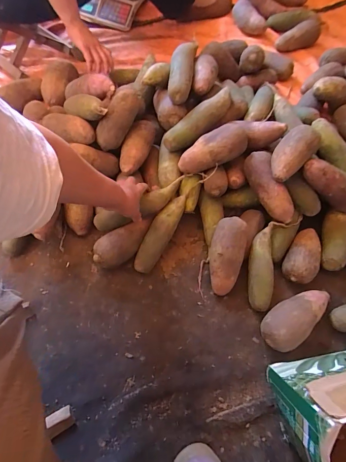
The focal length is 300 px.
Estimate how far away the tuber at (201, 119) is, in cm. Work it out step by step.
Edges: (165, 147), (230, 96)
Physical span ~ 19.5 cm
Apparent span = sqrt((230 - 165)**2 + (147 - 96)**2) = 83 px
Depth = focal length * physical span / apparent span = 300 * 19.5 / 83 = 70.5 cm
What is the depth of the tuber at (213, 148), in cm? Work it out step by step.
Edges: (178, 166), (247, 133)
Physical span ~ 17.0 cm
Apparent span = sqrt((247 - 178)**2 + (166 - 133)**2) = 76 px
Depth = focal length * physical span / apparent span = 300 * 17.0 / 76 = 67.1 cm
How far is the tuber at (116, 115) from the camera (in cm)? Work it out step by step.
Edges: (134, 89), (102, 149)
Physical span ~ 15.6 cm
Apparent span = sqrt((134 - 102)**2 + (149 - 89)**2) = 68 px
Depth = focal length * physical span / apparent span = 300 * 15.6 / 68 = 68.8 cm
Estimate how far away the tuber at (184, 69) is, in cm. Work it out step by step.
Edges: (186, 42), (177, 105)
Physical span ~ 15.2 cm
Apparent span = sqrt((186 - 177)**2 + (105 - 42)**2) = 64 px
Depth = focal length * physical span / apparent span = 300 * 15.2 / 64 = 71.2 cm
